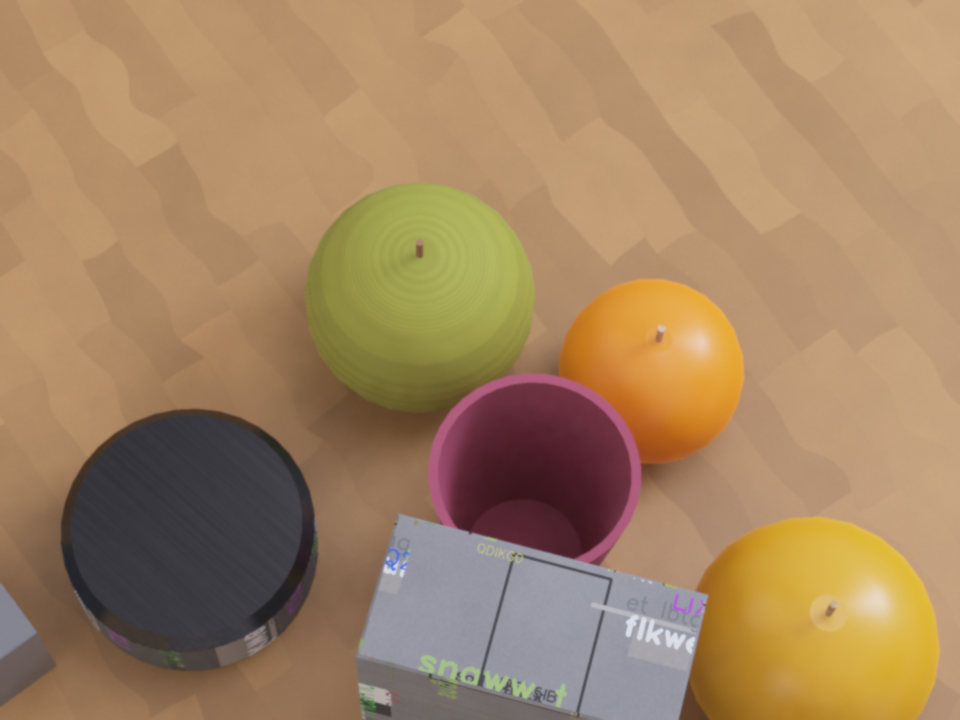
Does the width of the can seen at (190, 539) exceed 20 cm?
nope
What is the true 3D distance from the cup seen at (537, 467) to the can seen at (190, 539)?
roughly 11.9 cm
